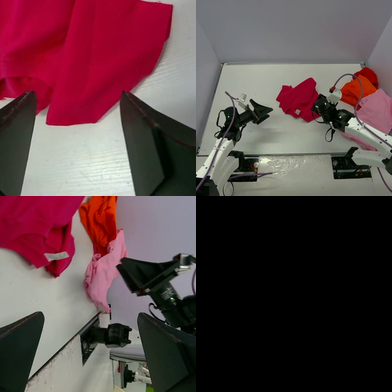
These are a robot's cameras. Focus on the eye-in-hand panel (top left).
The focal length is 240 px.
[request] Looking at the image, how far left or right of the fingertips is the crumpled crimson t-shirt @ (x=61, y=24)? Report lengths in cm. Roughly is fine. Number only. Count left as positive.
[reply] 2
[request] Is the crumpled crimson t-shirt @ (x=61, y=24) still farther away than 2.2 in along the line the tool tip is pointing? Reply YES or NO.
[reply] YES
